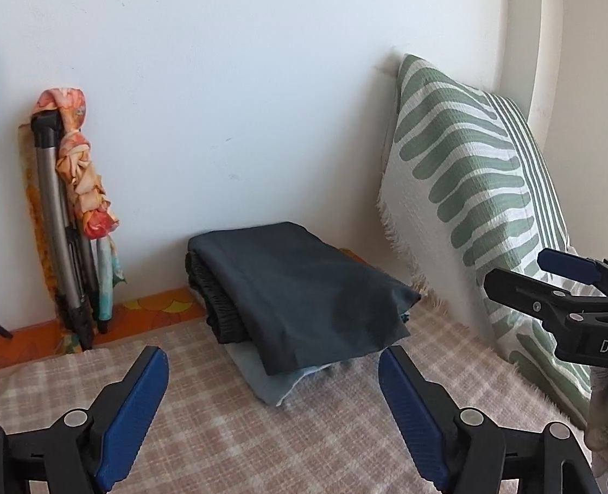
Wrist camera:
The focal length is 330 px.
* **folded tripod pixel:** (63, 204)
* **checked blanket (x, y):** (253, 470)
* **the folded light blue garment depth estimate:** 13.0 inches
